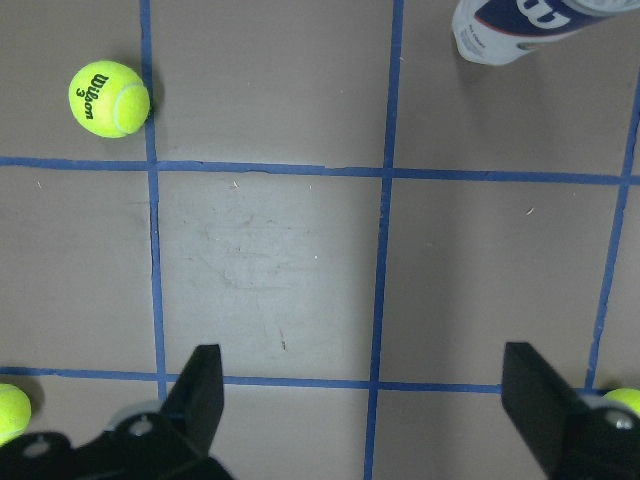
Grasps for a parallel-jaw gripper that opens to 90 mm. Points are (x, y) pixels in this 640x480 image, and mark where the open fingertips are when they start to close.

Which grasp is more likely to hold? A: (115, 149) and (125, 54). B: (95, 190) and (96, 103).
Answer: A

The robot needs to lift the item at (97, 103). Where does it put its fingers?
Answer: [[111, 149], [116, 50]]

